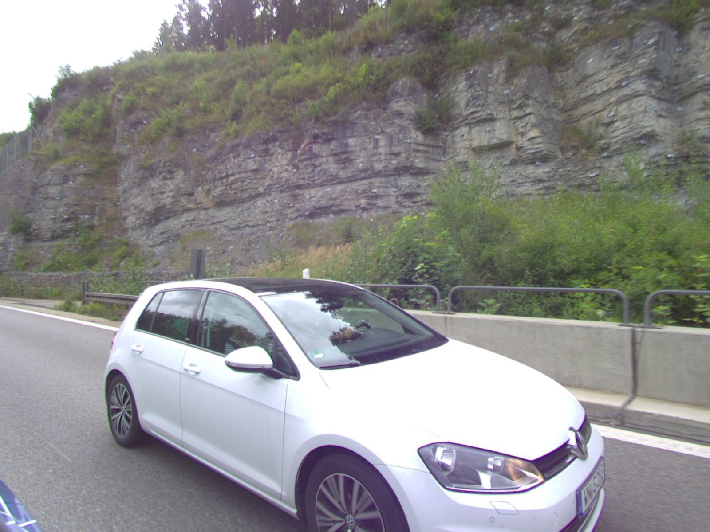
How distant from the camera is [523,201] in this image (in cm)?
1122

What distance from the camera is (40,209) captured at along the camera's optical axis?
3916 centimetres

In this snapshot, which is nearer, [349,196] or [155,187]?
[349,196]

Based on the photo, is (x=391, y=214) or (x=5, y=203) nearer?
(x=391, y=214)

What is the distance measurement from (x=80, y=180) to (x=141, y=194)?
7.65 m

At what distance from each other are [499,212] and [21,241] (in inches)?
1667

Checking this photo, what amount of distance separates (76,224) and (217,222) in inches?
618

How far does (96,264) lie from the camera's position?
3561cm

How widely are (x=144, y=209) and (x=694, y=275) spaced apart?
121 feet

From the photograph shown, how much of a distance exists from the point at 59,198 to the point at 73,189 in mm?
1472

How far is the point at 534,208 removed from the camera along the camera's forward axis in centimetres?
1216

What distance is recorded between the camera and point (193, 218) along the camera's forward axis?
108 feet

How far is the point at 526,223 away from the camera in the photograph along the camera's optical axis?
10.4 metres

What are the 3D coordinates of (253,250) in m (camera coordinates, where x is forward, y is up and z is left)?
(28.93, 1.01, 6.70)

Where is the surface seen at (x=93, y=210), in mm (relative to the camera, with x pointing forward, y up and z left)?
(38600, 4803, 23187)

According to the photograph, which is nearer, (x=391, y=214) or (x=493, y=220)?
(x=493, y=220)

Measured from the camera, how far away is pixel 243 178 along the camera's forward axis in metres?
31.2

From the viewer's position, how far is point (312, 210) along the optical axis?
28.5 m

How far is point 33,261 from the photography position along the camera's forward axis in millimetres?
37135

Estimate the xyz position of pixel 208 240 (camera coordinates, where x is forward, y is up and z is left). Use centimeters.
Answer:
(3125, 176, 1042)

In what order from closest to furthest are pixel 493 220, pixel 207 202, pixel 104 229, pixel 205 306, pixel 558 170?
pixel 205 306
pixel 493 220
pixel 558 170
pixel 207 202
pixel 104 229

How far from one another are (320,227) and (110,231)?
70.0ft

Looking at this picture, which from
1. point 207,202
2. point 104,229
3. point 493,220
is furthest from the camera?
point 104,229
